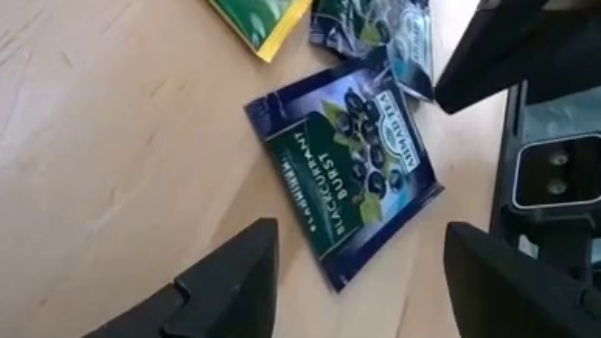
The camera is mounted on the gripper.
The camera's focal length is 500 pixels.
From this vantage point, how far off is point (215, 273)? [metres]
0.08
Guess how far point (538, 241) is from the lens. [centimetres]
23
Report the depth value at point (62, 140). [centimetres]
11
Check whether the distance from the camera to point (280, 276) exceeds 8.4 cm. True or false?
true
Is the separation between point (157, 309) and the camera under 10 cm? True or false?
true
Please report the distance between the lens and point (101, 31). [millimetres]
125
